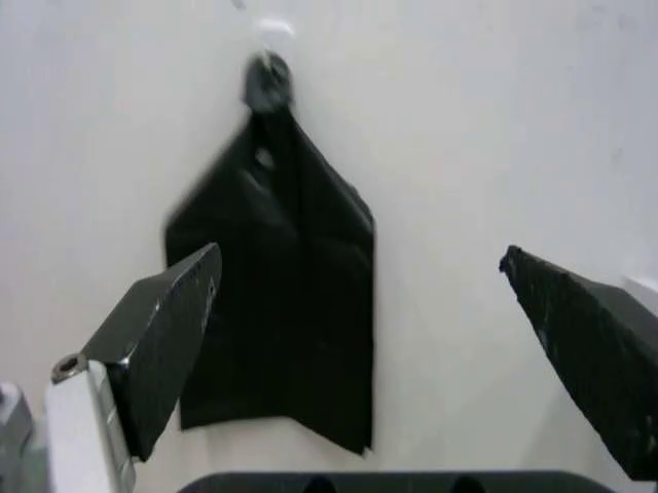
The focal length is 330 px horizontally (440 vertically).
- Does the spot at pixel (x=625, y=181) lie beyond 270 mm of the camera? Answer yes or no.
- yes
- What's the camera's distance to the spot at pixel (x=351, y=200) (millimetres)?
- 424 mm
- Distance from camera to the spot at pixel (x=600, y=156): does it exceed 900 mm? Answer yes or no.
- no
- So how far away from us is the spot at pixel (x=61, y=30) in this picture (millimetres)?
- 482 mm
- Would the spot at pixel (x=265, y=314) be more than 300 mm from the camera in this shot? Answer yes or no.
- yes
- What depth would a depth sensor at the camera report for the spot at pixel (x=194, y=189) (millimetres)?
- 468 mm
